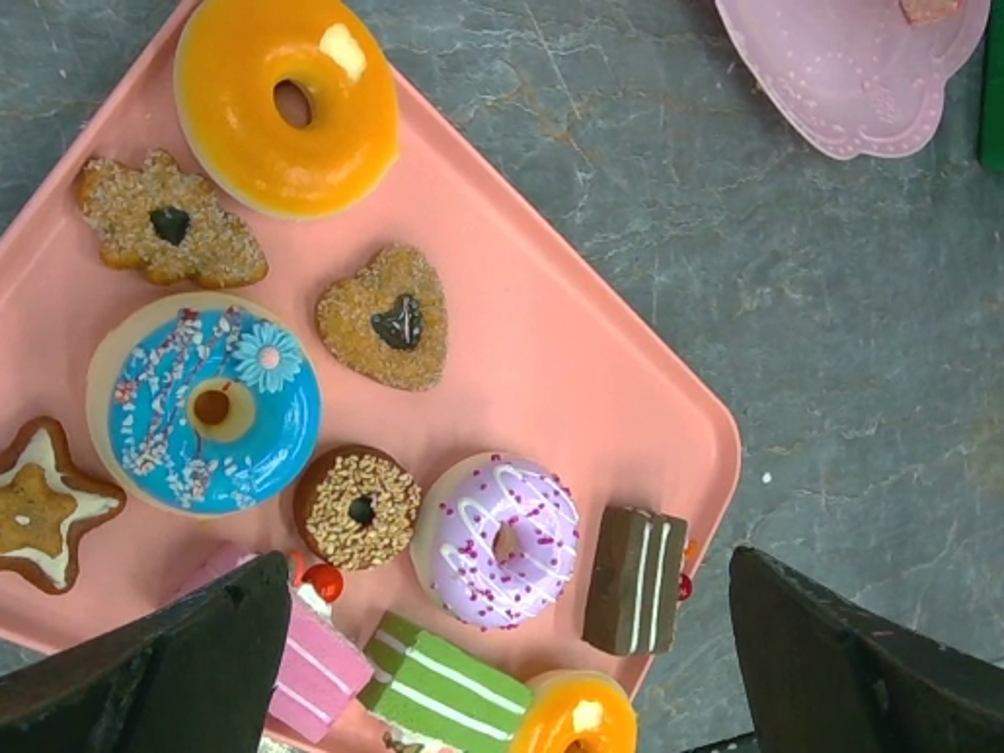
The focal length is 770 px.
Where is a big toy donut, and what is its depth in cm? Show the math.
Pixel: (246, 49)
Edge pixels: (178, 109), (396, 109)
Apparent size = 396 - 178 = 218 px
True size ≈ 6.5 cm
Distance = focal length × true size / apparent size = 770 × 6.5 / 218 = 23.0 cm
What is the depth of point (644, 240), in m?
0.354
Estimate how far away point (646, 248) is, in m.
0.356
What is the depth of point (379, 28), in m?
0.273
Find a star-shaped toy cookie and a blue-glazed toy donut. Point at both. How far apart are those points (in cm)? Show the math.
Star-shaped toy cookie: pixel (22, 506), depth ≈ 21.3 cm
Blue-glazed toy donut: pixel (203, 389), depth ≈ 23.8 cm
Difference in the image plane ≈ 5.4 cm
Depth difference = 23.8 - 21.3 = 2.5 cm
Distance = √(difference in the image plane² + depth difference²) = √(5.4² + 2.5²) = 6.0 cm
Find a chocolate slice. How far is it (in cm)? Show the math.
Pixel: (632, 595)
Edge pixels: (626, 653), (643, 512)
Apparent size = √((643 - 626)² + (653 - 512)²) = 142 px
True size ≈ 6.4 cm
Distance = focal length × true size / apparent size = 770 × 6.4 / 142 = 34.7 cm
